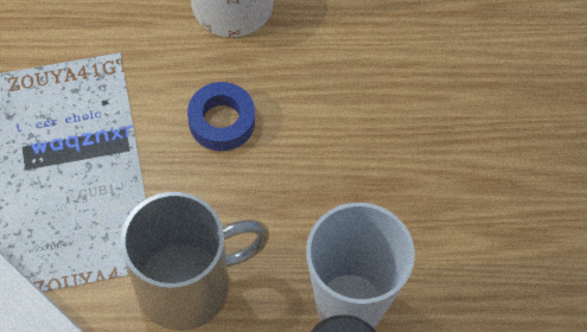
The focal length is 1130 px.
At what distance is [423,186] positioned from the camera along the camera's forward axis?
3.147 feet

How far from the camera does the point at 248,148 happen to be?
97.2cm

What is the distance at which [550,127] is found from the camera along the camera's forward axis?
38.83 inches

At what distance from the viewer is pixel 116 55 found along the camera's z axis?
1008mm

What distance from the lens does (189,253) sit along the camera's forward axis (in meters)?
0.923

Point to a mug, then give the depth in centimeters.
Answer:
[180, 254], 92.2 centimeters

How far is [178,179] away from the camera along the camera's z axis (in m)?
0.958

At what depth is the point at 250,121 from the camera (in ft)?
3.155

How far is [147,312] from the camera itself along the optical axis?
887mm
